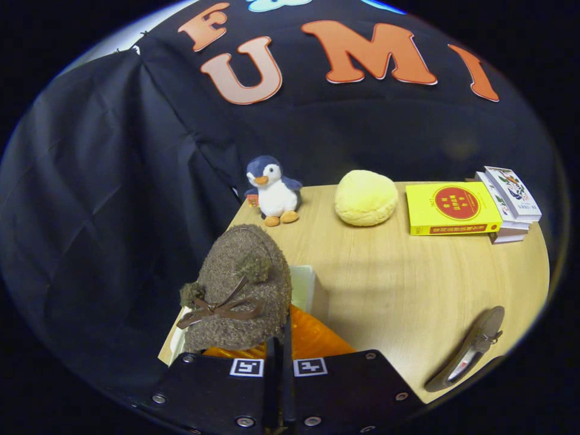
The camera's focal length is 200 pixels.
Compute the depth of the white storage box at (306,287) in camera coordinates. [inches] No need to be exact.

Its depth is about 10 inches.

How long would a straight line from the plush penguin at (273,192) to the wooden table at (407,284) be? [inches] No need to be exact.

Roughly 18 inches.

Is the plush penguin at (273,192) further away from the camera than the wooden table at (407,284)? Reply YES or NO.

YES

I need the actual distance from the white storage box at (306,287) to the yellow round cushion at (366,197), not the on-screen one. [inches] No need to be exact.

That's roughly 12 inches.

